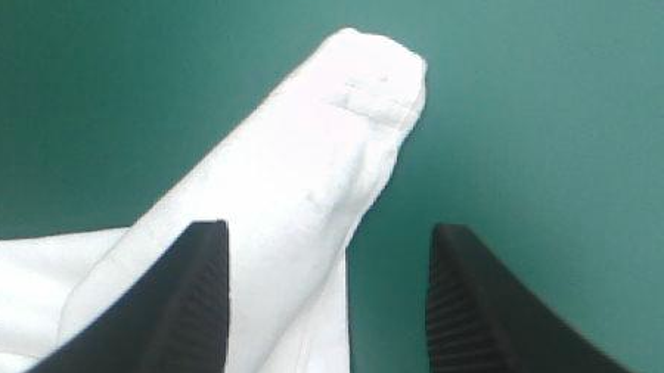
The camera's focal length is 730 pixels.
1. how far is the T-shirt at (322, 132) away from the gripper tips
8.2 cm
